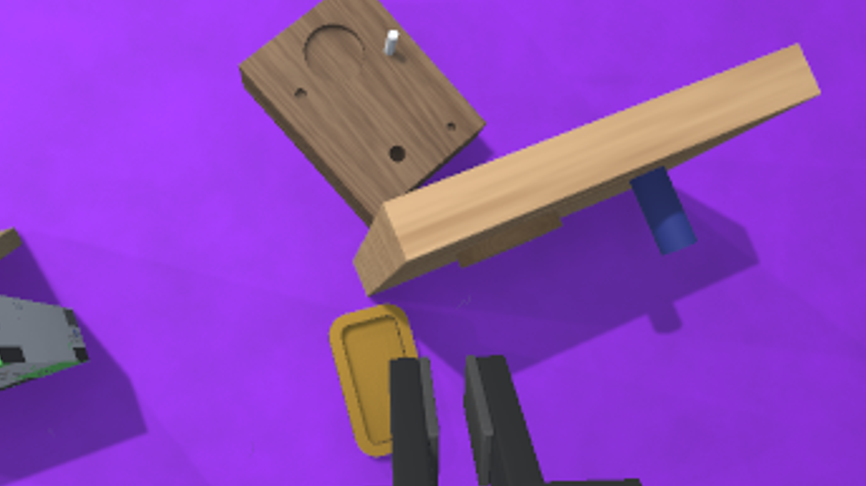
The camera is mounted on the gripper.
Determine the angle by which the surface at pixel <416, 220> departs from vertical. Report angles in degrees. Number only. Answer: 90
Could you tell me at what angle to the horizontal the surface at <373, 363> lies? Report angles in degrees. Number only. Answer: 0
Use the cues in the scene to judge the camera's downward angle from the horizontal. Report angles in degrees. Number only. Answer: 76
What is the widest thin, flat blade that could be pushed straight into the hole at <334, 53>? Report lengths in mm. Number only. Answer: 34
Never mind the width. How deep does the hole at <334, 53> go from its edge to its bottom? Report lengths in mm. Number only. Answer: 5
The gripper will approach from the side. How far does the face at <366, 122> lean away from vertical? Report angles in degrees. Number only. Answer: 90
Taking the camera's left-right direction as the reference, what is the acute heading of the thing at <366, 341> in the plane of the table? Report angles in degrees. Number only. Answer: 74
